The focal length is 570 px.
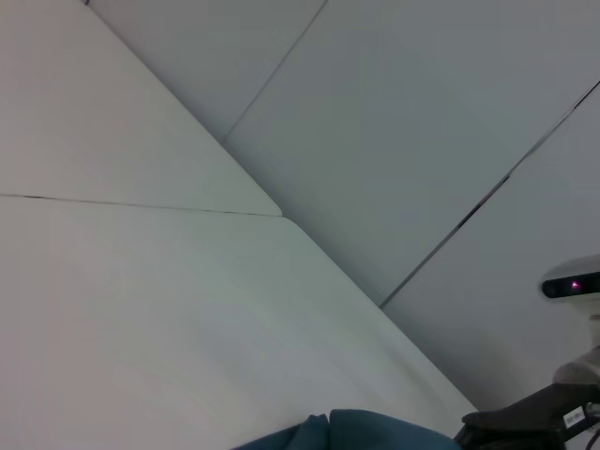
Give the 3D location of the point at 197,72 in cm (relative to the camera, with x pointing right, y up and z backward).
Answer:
(-16.8, 27.3, -100.1)

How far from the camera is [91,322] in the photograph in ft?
1.281

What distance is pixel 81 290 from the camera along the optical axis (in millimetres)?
411

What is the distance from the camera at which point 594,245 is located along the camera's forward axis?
2.409ft

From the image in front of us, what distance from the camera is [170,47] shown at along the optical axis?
1021 mm

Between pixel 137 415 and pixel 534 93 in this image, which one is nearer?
pixel 137 415

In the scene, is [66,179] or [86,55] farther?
[86,55]

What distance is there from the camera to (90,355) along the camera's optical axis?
1.198ft

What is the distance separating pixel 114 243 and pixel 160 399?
0.166 meters

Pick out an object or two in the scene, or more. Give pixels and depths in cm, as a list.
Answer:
- shirt [357,433]: 41.7 cm

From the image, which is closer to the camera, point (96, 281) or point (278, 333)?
point (96, 281)

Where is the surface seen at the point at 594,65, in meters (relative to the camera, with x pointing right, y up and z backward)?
(0.382, 0.208, -0.732)

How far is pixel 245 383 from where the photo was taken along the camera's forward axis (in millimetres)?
453

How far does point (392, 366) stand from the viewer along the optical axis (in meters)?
0.688

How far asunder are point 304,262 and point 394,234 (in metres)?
0.160

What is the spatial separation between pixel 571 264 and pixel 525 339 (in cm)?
11.8

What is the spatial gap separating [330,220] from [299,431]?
49.1 centimetres

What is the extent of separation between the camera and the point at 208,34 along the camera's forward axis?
38.91 inches
